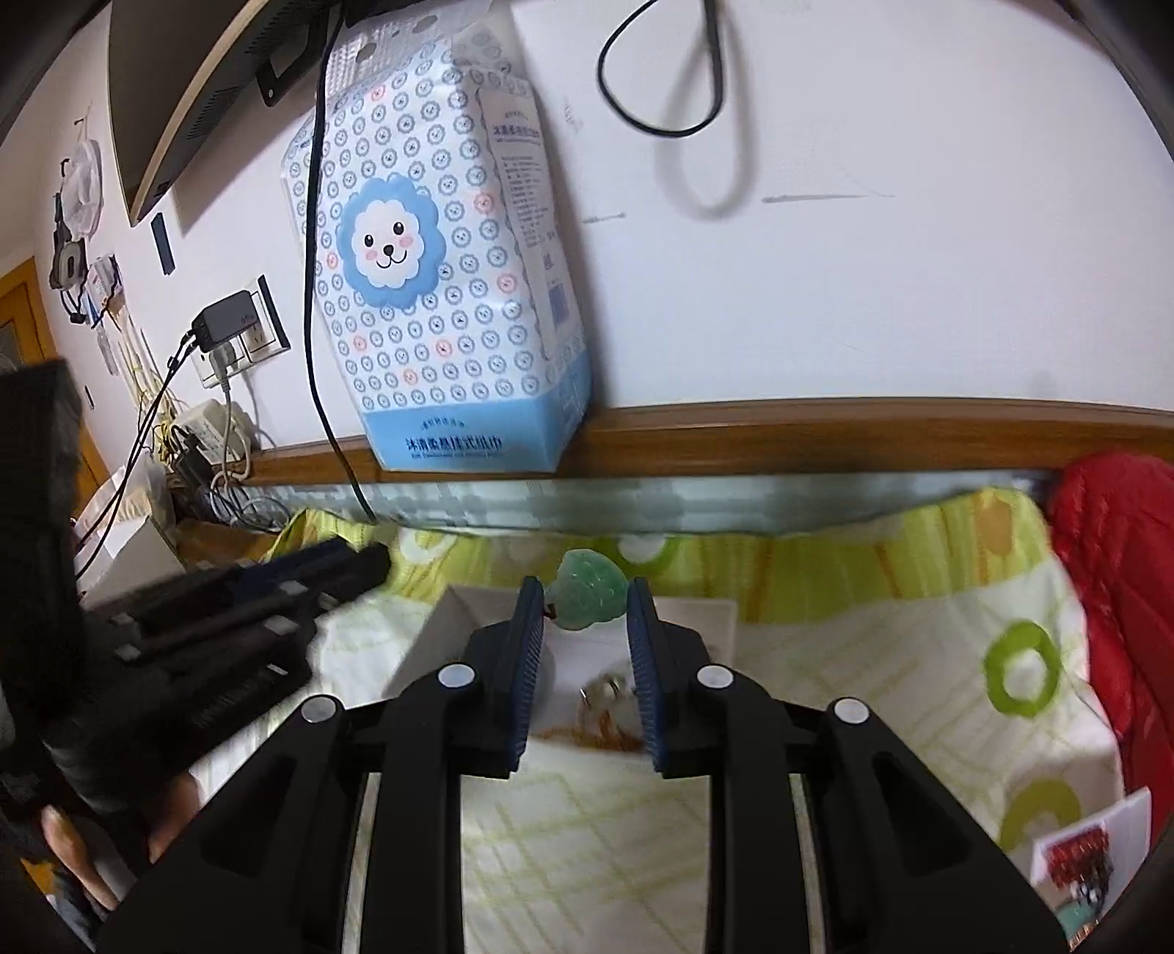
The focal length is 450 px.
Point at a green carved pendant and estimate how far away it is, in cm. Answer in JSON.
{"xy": [593, 597], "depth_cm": 13.4}
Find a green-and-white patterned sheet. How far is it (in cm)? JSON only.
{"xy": [918, 661], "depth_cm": 19.0}
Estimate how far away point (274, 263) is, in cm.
33.3
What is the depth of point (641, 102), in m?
0.195
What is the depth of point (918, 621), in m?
0.207
